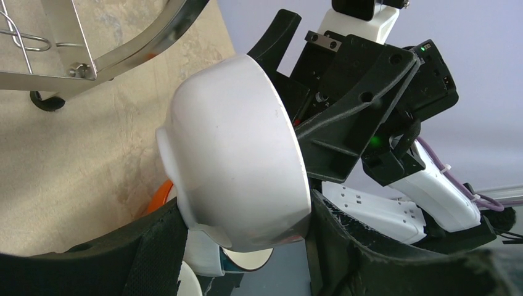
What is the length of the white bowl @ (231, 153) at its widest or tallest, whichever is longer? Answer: 8.7 cm
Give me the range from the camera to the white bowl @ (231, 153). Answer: 10.3 cm
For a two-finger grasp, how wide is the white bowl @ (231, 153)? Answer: 5.6 cm
